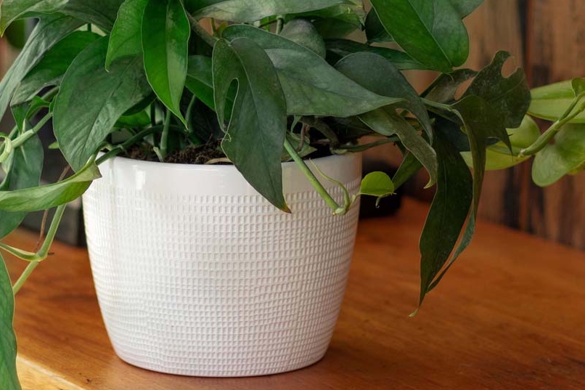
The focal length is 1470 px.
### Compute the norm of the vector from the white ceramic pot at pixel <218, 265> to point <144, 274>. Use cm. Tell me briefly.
~4.7 centimetres

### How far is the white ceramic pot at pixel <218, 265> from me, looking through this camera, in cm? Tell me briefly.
It's about 85.4 centimetres away.

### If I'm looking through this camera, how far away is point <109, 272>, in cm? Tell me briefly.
It's about 89.0 centimetres away.

